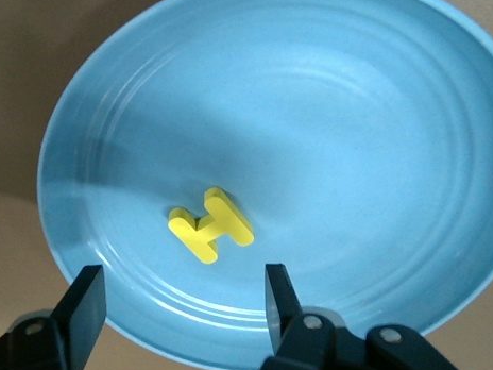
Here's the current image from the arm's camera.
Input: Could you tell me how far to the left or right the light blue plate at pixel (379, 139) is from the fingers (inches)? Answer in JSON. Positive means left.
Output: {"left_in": -3.2}
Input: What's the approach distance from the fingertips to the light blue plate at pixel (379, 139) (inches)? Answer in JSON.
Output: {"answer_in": 0.5}
